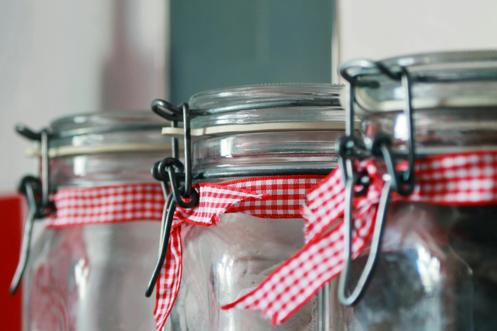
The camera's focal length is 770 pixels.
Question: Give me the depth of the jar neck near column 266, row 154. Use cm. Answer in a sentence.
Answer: The distance from the camera to the jar neck near column 266, row 154 is 36.3 cm.

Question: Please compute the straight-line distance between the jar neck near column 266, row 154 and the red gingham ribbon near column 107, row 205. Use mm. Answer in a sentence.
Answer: The vector from the jar neck near column 266, row 154 to the red gingham ribbon near column 107, row 205 has a length of 116 mm.

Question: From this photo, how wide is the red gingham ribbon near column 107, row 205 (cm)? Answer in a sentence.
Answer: The red gingham ribbon near column 107, row 205 has a width of 2.0 cm.

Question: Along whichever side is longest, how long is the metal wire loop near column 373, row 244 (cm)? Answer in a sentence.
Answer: Tip to tip, the metal wire loop near column 373, row 244 measures about 5.1 cm.

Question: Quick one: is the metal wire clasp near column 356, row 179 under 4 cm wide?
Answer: yes

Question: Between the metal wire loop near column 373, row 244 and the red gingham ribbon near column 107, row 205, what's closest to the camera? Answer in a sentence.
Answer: Between the metal wire loop near column 373, row 244 and the red gingham ribbon near column 107, row 205, the one that comes first in depth is the metal wire loop.

